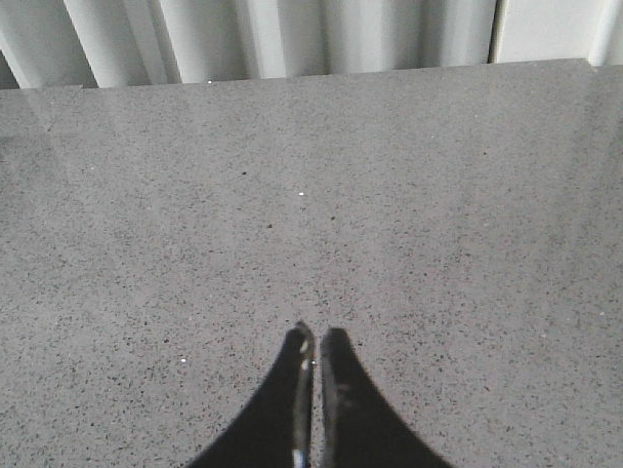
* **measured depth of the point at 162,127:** 61.9 centimeters.
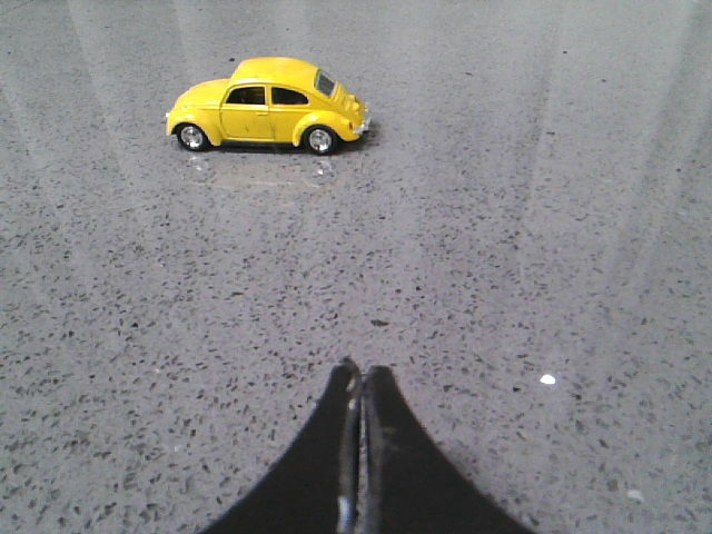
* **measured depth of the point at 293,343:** 18.5 centimeters.
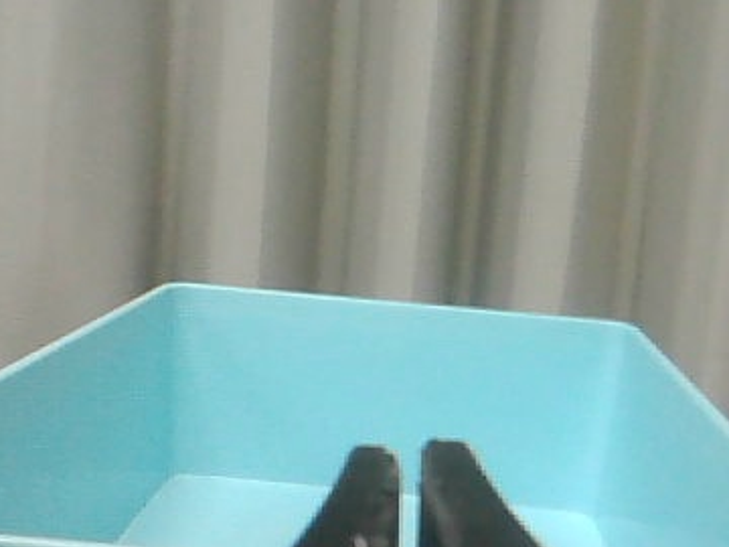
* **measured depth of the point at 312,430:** 50.9 centimeters.
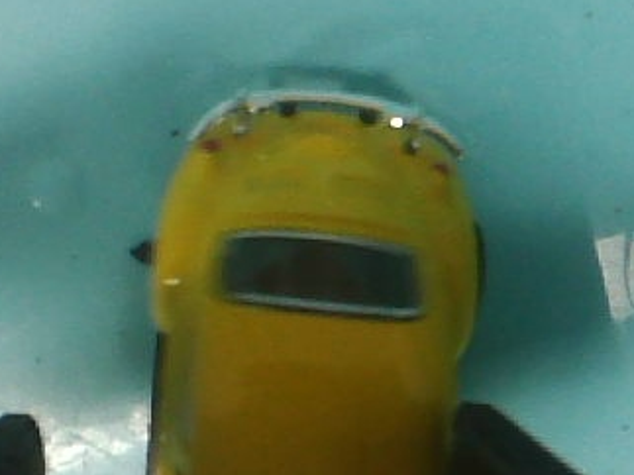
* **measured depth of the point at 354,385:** 11.7 centimeters.
